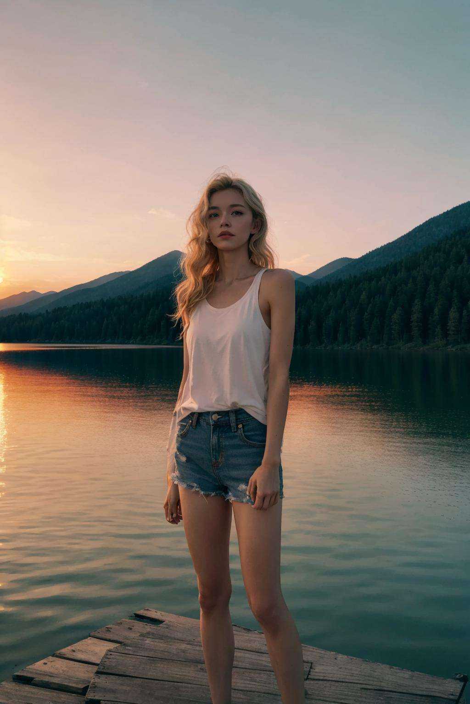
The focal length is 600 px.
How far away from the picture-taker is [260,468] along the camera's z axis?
2967mm

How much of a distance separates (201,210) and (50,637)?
168 inches

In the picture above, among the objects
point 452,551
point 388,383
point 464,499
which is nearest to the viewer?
point 452,551

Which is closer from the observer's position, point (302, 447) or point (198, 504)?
point (198, 504)

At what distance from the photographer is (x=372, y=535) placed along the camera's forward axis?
853 cm

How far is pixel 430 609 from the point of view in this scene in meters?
6.13

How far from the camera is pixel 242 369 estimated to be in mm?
3117

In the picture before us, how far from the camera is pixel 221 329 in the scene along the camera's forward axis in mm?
3188

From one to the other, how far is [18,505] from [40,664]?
21.0 feet

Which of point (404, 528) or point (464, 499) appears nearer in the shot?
point (404, 528)

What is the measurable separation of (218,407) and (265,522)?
63 centimetres

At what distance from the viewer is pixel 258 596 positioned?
297cm

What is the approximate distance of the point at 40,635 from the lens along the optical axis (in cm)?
554

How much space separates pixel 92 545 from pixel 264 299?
19.9 feet

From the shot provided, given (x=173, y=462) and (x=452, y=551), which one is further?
(x=452, y=551)

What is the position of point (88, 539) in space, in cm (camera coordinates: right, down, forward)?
(-204, 260, 830)

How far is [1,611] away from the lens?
6031 mm

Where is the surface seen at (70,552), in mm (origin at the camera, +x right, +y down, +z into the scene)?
(-2139, 2611, 7793)

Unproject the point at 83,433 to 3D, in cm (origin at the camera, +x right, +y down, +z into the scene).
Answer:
(-461, 250, 1822)

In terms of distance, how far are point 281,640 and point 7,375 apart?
46.5 m

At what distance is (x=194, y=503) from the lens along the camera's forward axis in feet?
10.4

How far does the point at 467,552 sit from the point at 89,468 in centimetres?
829

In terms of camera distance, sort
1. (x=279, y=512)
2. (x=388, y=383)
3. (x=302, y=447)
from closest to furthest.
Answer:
(x=279, y=512)
(x=302, y=447)
(x=388, y=383)
